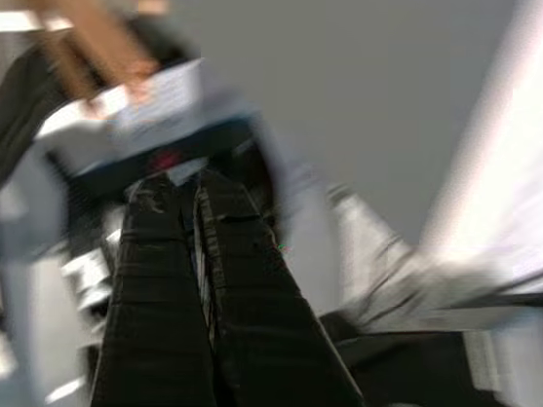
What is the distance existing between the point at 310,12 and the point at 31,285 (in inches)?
24.94

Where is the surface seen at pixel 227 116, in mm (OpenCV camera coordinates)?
(-55, -104, 772)

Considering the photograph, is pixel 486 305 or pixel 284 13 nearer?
pixel 284 13

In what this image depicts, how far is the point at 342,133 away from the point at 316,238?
0.688 m

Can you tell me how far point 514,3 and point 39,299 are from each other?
2.392 feet

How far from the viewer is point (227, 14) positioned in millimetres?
309

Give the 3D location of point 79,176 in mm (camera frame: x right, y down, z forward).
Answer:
(-224, -32, 722)

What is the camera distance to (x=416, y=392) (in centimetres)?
47.5

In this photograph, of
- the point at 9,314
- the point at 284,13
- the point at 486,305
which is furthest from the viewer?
the point at 9,314

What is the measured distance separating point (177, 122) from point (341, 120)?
0.507 meters

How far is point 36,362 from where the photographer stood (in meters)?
0.858

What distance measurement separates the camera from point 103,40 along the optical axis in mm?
283

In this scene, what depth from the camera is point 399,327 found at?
547 mm

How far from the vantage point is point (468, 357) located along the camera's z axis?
1.678ft

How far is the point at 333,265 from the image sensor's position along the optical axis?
990 mm

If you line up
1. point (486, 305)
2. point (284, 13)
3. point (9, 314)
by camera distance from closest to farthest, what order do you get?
1. point (284, 13)
2. point (486, 305)
3. point (9, 314)

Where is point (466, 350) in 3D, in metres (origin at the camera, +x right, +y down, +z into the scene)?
(0.144, 0.112, 0.517)

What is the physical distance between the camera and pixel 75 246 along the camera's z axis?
77.5cm

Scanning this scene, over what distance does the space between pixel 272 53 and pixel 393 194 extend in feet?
0.285

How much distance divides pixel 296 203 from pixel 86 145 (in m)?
0.308

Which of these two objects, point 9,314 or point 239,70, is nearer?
point 239,70

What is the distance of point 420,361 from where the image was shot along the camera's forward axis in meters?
0.506
